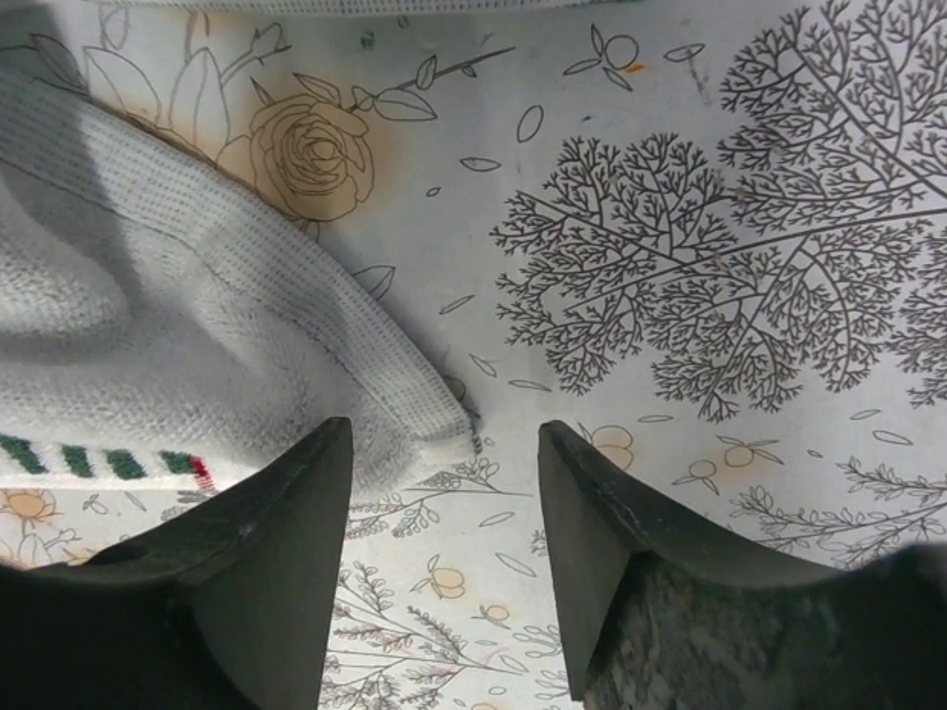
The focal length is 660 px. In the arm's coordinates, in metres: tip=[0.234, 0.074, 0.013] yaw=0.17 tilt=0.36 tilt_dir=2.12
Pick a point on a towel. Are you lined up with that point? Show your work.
Towel: at (78, 324)
Spot straight below the gripper: (450, 399)
Gap right in the image ≈ -0.070 m
Gap up in the image ≈ 0.030 m
Image right, in the arm's axes = (cos(yaw), sin(yaw)) = (cos(0.17), sin(0.17)) = (0.986, 0.169)
Image up, in the arm's axes = (-sin(yaw), cos(yaw)) = (-0.169, 0.986)
Move = gap right × image right + gap up × image up = -0.070 × (0.986, 0.169) + 0.030 × (-0.169, 0.986) = (-0.074, 0.018) m
Goal = tip + move = (0.234, 0.074) + (-0.074, 0.018) = (0.160, 0.092) m
Distance to move = √((-0.074)² + 0.018²) = 0.076 m
Lined up (within 0.02 m)? 0.076 ≥ 0.02, so no
